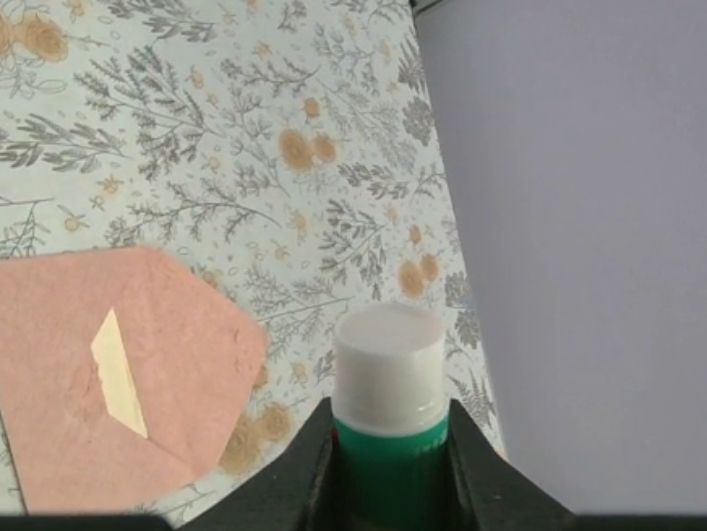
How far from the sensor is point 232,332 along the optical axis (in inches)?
20.44

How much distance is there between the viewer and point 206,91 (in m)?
0.574

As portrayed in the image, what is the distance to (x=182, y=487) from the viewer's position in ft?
1.539

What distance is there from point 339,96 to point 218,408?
1.133 ft

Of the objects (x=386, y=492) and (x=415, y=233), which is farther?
(x=415, y=233)

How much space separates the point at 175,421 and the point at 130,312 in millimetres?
79

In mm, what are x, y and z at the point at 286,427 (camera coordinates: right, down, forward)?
(-52, 129, 551)

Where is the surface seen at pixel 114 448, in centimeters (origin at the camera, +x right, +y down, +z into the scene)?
(-14.8, 11.5, 43.9)

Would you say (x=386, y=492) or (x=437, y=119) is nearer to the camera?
(x=386, y=492)

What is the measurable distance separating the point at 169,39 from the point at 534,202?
456mm

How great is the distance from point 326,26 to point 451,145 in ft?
0.808

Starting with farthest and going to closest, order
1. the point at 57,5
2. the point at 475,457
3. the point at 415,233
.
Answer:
the point at 415,233 → the point at 57,5 → the point at 475,457

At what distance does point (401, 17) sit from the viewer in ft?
2.717

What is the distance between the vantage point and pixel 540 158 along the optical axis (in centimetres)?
81.8

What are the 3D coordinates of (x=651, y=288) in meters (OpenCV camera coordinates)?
(0.328, 0.025, 0.743)

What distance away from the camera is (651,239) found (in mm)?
742

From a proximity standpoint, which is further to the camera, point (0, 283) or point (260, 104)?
point (260, 104)

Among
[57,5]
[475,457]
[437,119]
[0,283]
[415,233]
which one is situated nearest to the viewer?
[475,457]

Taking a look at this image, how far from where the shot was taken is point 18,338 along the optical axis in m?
0.415

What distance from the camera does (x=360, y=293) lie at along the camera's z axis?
2.160 feet

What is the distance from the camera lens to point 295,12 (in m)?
0.684

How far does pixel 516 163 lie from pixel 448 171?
0.297ft

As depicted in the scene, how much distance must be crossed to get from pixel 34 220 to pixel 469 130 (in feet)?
1.863
